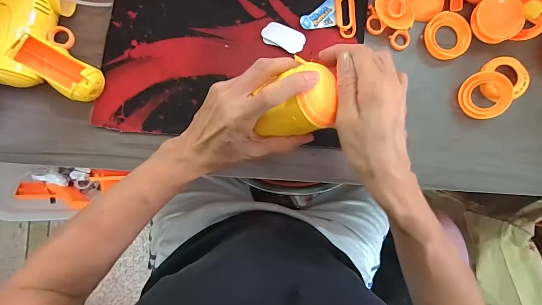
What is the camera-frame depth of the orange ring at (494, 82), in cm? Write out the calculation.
Opposite edges: (457, 95), (513, 95)
Real size parallel to the image plane ≈ 7.2 cm
Apparent size = 513 - 457 = 56 px
Focal length ≈ 300 px
Depth = focal length × real size / apparent size = 300 × 7.2 / 56 = 38.6 cm
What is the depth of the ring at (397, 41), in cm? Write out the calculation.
Opposite edges: (388, 40), (410, 40)
Real size parallel to the image plane ≈ 2.9 cm
Apparent size = 410 - 388 = 22 px
Depth = focal length × real size / apparent size = 300 × 2.9 / 22 = 39.5 cm
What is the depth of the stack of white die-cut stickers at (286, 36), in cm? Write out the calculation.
Opposite edges: (262, 29), (304, 46)
Real size parallel to the image plane ≈ 5.7 cm
Apparent size = √((304 - 262)² + (46 - 29)²) = 45 px
Depth = focal length × real size / apparent size = 300 × 5.7 / 45 = 38.0 cm
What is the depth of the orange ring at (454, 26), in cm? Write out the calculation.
Opposite edges: (447, 11), (447, 60)
Real size parallel to the image plane ≈ 6.4 cm
Apparent size = 60 - 11 = 49 px
Depth = focal length × real size / apparent size = 300 × 6.4 / 49 = 39.2 cm
